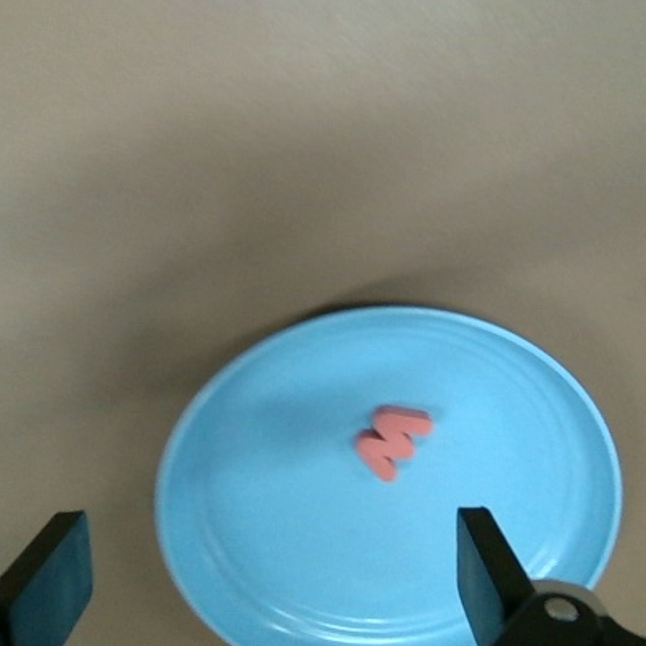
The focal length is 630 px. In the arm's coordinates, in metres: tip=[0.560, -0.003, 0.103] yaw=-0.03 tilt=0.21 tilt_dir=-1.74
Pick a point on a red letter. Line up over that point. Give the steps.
Red letter: at (392, 442)
Where the gripper would land: (293, 358)
Offset right in the image ≈ 0.042 m
Offset up in the image ≈ -0.039 m
Image right, in the arm's axes = (cos(yaw), sin(yaw)) = (cos(-0.03), sin(-0.03)) = (1.000, -0.030)
Image up, in the arm's axes = (-sin(yaw), cos(yaw)) = (0.030, 1.000)
Move = offset right · image right + offset up · image up = 0.042 · (1.000, -0.030) + (-0.039) · (0.030, 1.000) = (0.041, -0.040) m
New position = tip + move = (0.560, -0.003) + (0.041, -0.040) = (0.601, -0.043) m
Distance to move = √(0.041² + (-0.040)²) = 0.057 m
Lined up before moving (within 0.02 m)? 0.057 ≥ 0.02, so no
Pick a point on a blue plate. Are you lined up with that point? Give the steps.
Blue plate: at (265, 611)
Where the gripper would land: (293, 358)
Offset right in the image ≈ -0.017 m
Offset up in the image ≈ -0.133 m
Image right, in the arm's axes = (cos(yaw), sin(yaw)) = (cos(-0.03), sin(-0.03)) = (1.000, -0.030)
Image up, in the arm's axes = (-sin(yaw), cos(yaw)) = (0.030, 1.000)
Move = offset right · image right + offset up · image up = -0.017 · (1.000, -0.030) + (-0.133) · (0.030, 1.000) = (-0.021, -0.132) m
New position = tip + move = (0.560, -0.003) + (-0.021, -0.132) = (0.539, -0.135) m
Distance to move = √((-0.021)² + (-0.132)²) = 0.134 m
Lined up (within 0.02 m)? 0.134 ≥ 0.02, so no
